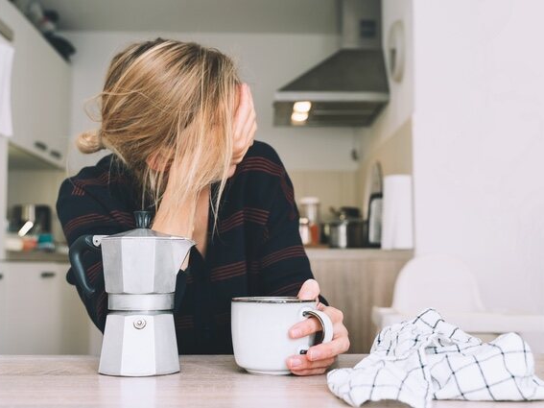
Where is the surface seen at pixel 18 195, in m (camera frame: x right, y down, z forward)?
(-1.36, -0.05, 3.60)

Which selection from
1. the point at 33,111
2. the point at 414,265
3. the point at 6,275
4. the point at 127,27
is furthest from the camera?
the point at 127,27

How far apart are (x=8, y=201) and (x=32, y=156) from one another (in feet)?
1.88

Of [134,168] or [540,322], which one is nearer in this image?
[134,168]

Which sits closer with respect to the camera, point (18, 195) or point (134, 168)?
point (134, 168)

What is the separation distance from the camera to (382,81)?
9.00 feet

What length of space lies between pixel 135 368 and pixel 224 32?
3.24 meters

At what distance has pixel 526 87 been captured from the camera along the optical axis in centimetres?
207

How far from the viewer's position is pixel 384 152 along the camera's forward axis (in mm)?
2781

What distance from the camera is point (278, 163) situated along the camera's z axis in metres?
1.19

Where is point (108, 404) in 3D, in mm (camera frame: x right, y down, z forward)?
(-135, 166, 555)

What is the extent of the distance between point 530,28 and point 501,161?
0.42 metres

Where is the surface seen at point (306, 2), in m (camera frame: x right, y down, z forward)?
(0.17, -0.98, 3.27)

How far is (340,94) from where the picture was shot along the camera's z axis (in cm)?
276

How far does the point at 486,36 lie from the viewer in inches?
84.6

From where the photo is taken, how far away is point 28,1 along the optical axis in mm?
3207

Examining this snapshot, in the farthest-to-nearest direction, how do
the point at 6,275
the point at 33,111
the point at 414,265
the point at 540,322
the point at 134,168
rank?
1. the point at 33,111
2. the point at 6,275
3. the point at 414,265
4. the point at 540,322
5. the point at 134,168

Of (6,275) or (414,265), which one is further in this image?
(6,275)

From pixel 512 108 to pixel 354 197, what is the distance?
1648mm

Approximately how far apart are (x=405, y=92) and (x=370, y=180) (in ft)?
2.19

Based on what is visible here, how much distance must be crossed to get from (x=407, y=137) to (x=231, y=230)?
132 centimetres

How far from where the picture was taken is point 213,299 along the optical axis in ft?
3.55

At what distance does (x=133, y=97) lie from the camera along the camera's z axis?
914 mm
